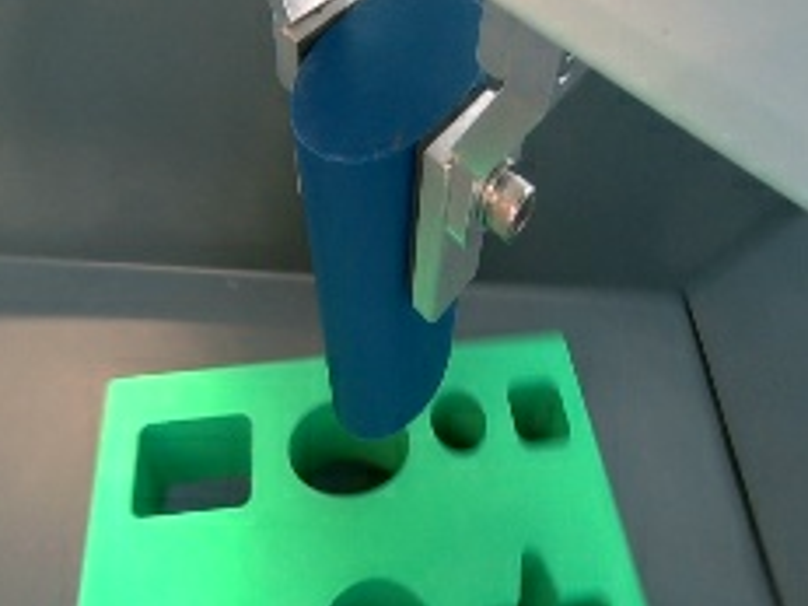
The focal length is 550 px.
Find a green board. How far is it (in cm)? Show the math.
Position in the image: (239, 541)
Opposite edges: (85, 556), (627, 556)
Size in pixels = 627 - 85 = 542 px
True size: about 22.9 cm
Distance from the camera = focal length * true size / size in pixels = 550 * 22.9 / 542 = 23.2 cm
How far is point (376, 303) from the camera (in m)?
0.147
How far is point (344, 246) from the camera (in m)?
0.134
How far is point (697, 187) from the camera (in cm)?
31.8
